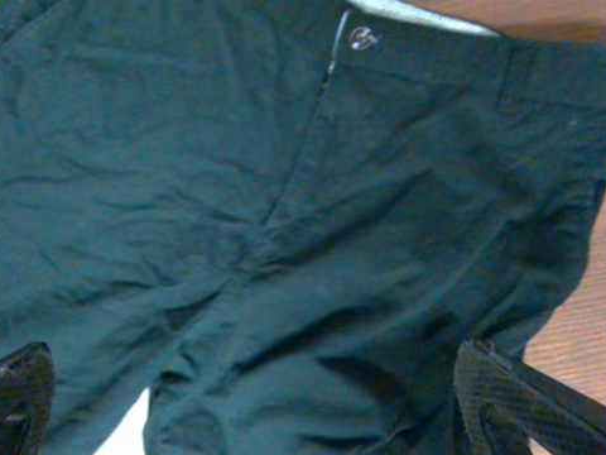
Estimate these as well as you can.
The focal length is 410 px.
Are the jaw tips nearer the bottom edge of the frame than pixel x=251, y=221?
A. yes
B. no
A. yes
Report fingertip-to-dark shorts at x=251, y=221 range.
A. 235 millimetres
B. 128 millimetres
A. 235 millimetres
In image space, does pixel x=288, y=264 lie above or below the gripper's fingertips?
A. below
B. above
B. above
